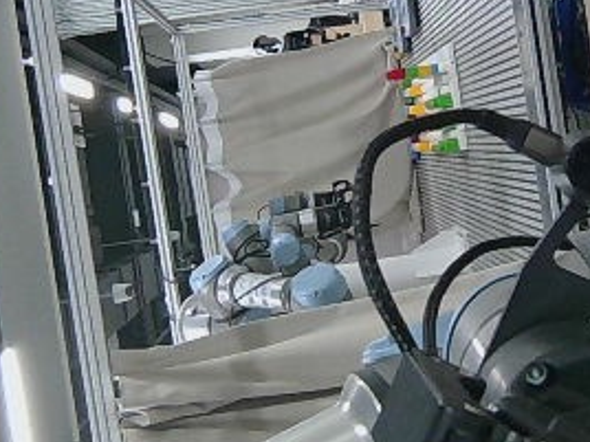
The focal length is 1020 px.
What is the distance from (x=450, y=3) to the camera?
269.9cm

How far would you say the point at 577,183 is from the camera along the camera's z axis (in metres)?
0.325

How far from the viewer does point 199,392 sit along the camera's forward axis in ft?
6.688

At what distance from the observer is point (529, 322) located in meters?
0.340

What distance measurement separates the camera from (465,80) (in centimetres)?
262.3

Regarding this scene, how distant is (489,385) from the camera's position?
0.320 m

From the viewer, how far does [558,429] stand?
27.8cm

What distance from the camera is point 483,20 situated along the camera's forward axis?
7.608ft
